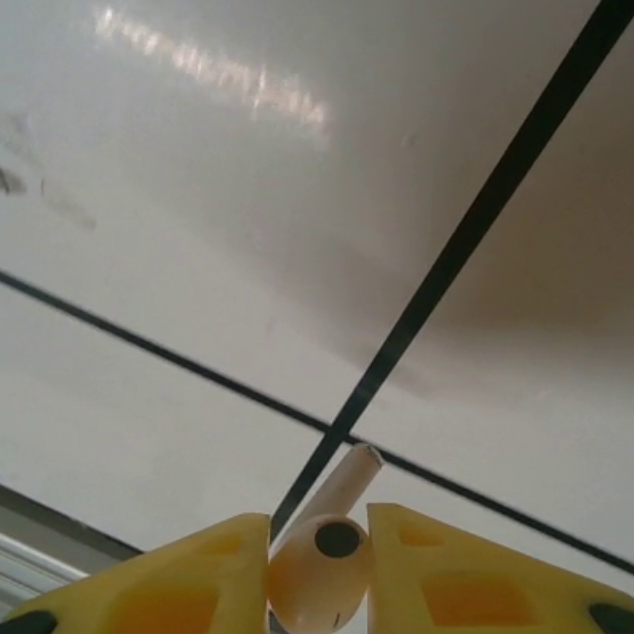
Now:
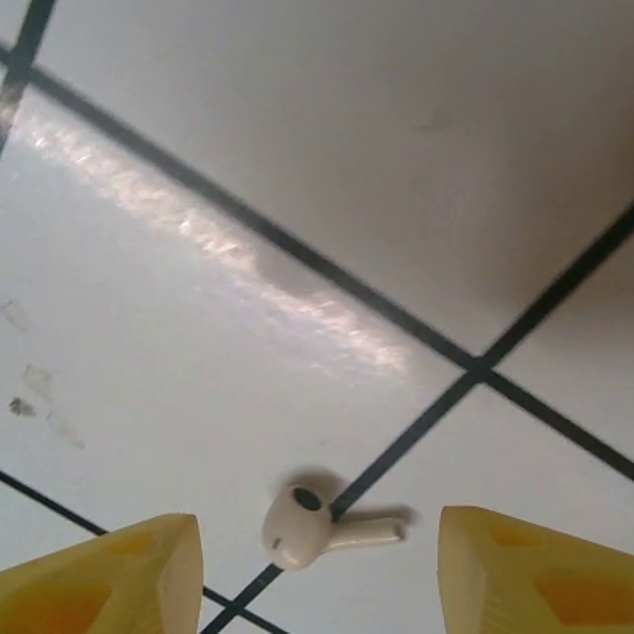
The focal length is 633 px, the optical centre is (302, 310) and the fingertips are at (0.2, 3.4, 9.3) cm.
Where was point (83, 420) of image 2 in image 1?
[82, 186]
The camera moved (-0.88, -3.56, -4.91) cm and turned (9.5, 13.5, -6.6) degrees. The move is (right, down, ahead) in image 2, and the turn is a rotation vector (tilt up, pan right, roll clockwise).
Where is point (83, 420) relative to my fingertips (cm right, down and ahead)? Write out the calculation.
In image 1: (82, 186)
Lens distortion: small
Corrected for the turn = (82, 186) rotated by (-9.5, -13.5, 6.6) degrees = (-84, 249)
Parallax in y = 249 - 420 = -171 px
Pixels from centre = 249 - 310 = -61 px
Depth = (focal length * move down - pixels from centre * move ahead) / parallax = (633 * (-3.56) - (-61) * (-4.91)) / (-171) = (-2253.48 - 299.51) / (-171) = -2552.99 / (-171) = 14.9 cm
Right of the camera = (x - centre x) * depth / focal length = (83 - 302) * 14.9 / 633 = -5.2 cm
Down from the camera = (y - centre y) * depth / focal length = (420 - 310) * 14.9 / 633 = 2.6 cm
Offset = (right, down, depth) - fingertips = (-5.2, 2.6, 14.9) - (0.2, 3.4, 9.3) = (-5.4, -0.8, 5.6) cm
If I closed now, would that point be between the fingertips? no
